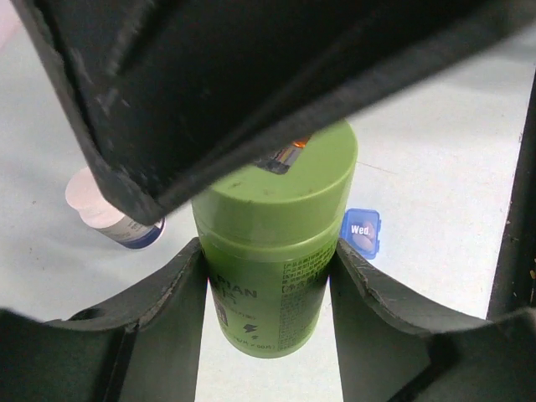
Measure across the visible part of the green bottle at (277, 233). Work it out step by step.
Physical span ≈ 4.4 cm
Edge pixels: (193, 212), (334, 248)
Span in the image = √((334 − 193)² + (248 − 212)²) = 146 px
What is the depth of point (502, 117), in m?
0.339
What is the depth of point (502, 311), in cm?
27.4
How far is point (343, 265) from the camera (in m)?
0.112
